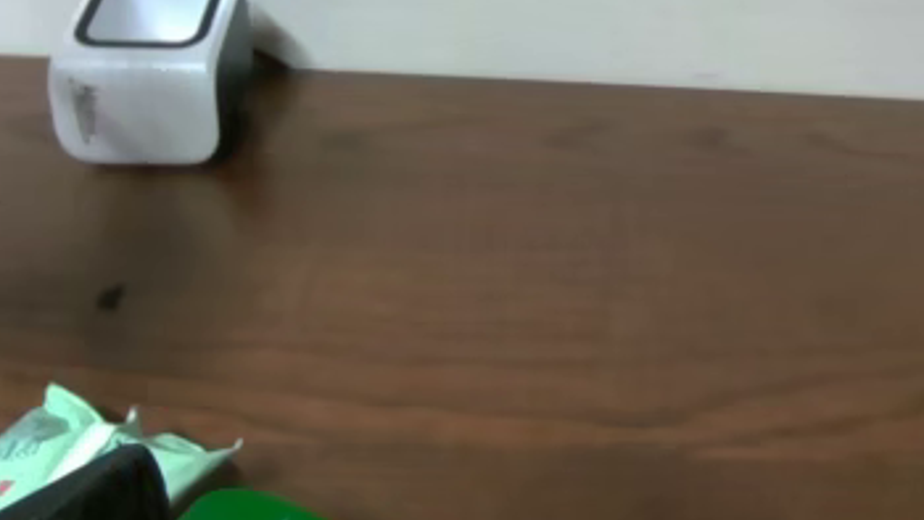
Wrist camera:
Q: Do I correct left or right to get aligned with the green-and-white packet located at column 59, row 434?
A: left
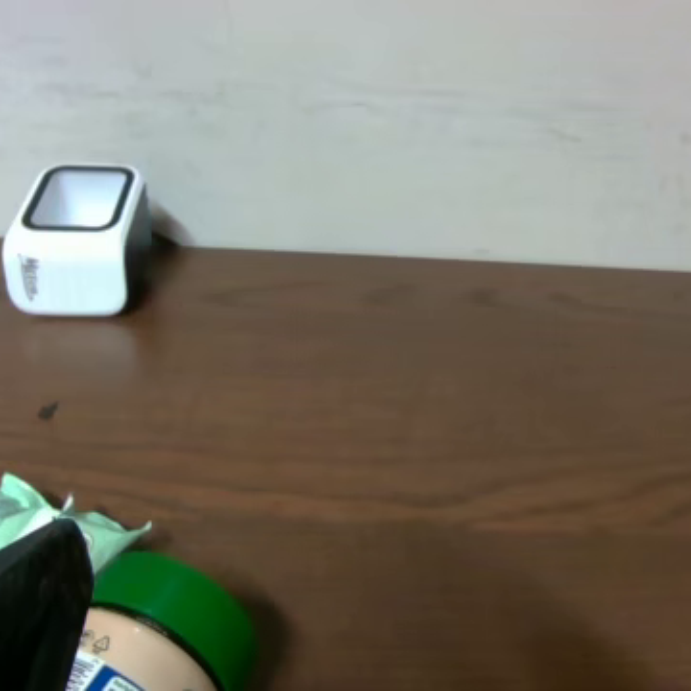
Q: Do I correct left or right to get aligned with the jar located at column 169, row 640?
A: left
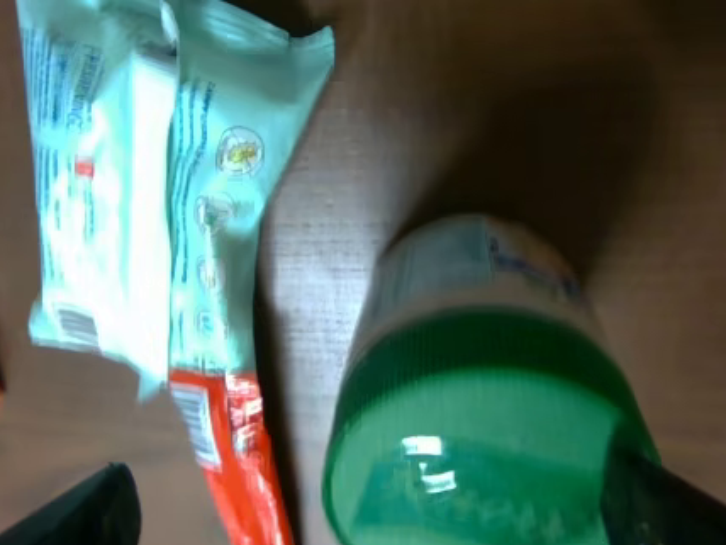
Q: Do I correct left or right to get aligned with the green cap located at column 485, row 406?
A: right
